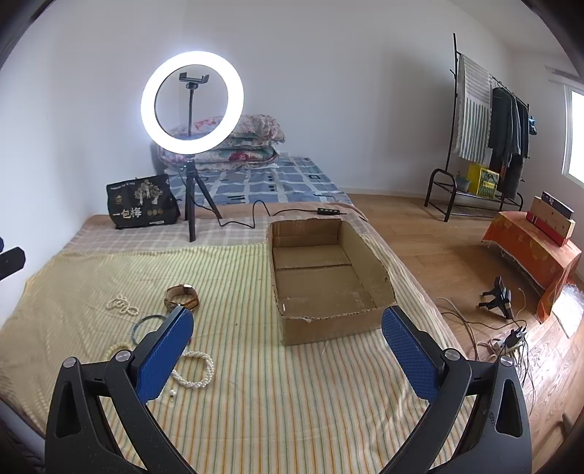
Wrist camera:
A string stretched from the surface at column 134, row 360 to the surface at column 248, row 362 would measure 23.4 cm.
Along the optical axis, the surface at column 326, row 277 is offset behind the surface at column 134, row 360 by 34.8 cm.
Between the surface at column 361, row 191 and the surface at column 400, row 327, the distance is 196.2 cm.
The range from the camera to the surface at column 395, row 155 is 171.6 cm.
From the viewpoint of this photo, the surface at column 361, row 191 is 188.4 cm away.
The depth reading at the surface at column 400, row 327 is 8.3 cm.
